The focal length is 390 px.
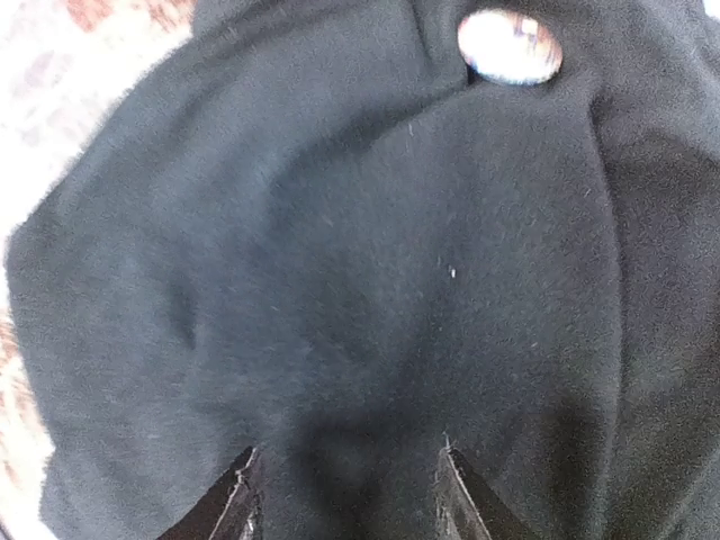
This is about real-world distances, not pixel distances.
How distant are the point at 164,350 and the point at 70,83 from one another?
19.3cm

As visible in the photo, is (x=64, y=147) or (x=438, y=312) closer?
(x=438, y=312)

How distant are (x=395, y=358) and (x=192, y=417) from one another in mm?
77

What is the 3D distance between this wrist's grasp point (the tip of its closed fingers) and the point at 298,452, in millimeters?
33

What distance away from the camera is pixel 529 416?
0.375 ft

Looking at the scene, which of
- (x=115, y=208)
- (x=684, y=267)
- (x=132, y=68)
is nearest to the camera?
(x=684, y=267)

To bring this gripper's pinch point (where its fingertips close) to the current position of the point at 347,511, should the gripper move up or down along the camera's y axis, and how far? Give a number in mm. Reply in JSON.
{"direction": "down", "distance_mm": 30}

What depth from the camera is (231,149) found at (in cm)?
14.1

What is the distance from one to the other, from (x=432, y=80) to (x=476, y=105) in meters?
0.02

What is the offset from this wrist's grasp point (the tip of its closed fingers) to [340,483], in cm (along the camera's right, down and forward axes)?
(-0.3, 2.0, 2.4)

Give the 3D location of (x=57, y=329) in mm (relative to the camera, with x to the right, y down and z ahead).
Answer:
(-128, 25, 135)

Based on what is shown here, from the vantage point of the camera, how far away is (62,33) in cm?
20.0

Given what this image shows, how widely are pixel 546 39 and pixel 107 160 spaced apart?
0.20 meters

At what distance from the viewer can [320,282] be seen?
0.13 meters

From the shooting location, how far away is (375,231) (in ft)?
0.44

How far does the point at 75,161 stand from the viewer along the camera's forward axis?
0.16 m

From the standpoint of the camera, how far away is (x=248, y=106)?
0.14 metres

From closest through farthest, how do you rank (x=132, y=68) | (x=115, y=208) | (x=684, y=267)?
(x=684, y=267), (x=115, y=208), (x=132, y=68)

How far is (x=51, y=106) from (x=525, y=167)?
0.27 m

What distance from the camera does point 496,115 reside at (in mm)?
130

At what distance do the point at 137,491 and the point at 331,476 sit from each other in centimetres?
7.9

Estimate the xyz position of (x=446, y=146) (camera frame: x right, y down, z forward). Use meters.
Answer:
(0.035, -0.045, 0.132)

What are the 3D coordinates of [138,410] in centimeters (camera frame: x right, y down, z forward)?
(-8.2, 5.4, 12.8)

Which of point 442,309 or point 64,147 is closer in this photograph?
point 442,309

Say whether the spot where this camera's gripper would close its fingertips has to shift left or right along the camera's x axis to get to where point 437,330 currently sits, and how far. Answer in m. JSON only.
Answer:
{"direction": "right", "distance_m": 0.029}

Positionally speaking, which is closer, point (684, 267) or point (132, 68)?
point (684, 267)

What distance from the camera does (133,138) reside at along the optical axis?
14.8cm
